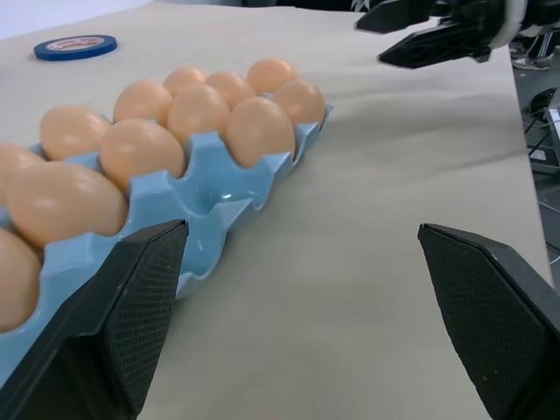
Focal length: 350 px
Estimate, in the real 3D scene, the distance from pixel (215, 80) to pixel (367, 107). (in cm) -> Roughly 14.3 cm.
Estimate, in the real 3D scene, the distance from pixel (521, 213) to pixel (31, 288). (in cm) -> Roughly 24.4 cm.
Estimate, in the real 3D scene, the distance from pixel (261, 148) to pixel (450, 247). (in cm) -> Roughly 13.9 cm.
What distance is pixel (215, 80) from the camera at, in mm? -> Roughly 263 mm.
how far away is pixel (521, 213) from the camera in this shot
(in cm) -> Roughly 19.7 cm.
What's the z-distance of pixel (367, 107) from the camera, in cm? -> Roughly 32.1 cm.
